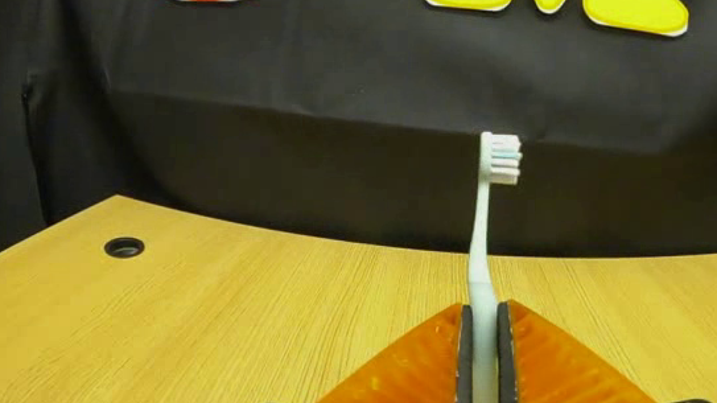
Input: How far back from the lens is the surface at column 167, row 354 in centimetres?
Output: 31.2
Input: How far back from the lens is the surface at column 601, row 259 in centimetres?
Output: 49.6
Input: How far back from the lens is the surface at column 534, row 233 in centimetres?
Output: 50.6
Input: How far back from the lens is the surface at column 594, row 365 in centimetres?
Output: 9.7
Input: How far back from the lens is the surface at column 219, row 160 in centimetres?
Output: 54.8
